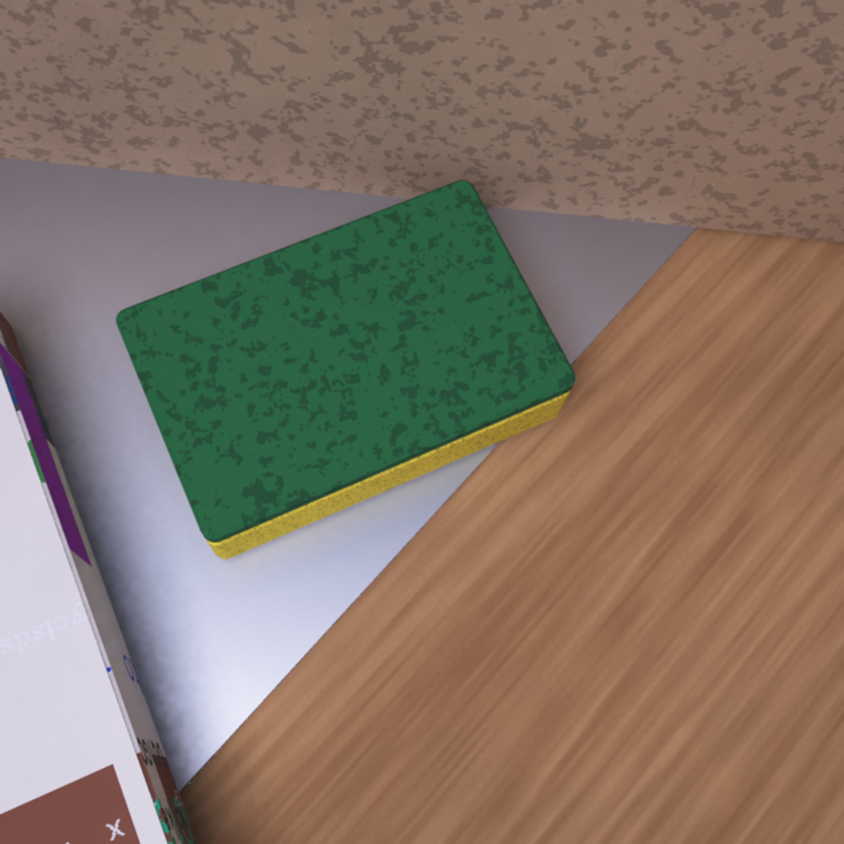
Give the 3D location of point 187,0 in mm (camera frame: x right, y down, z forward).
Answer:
(-57, -102, 261)

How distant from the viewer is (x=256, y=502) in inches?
10.84

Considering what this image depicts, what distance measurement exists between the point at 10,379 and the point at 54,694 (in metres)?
0.08

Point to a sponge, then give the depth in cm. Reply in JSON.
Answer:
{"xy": [343, 365], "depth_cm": 28.9}

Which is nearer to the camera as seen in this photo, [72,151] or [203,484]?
[203,484]

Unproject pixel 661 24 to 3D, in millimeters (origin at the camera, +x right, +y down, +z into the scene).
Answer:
(56, -94, 254)

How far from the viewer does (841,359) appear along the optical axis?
328 mm

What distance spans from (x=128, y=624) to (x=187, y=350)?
7.5 cm

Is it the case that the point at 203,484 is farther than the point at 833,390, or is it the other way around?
the point at 833,390

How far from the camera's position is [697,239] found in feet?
1.11

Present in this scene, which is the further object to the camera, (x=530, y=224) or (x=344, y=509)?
(x=530, y=224)

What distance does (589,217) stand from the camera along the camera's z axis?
1.108 feet

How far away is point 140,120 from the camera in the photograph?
0.31 meters

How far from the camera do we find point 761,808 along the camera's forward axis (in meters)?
0.28

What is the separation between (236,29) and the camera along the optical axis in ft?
0.89

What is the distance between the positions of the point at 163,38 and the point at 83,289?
3.26 inches

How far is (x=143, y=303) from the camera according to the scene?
0.960 ft

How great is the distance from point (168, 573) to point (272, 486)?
44mm
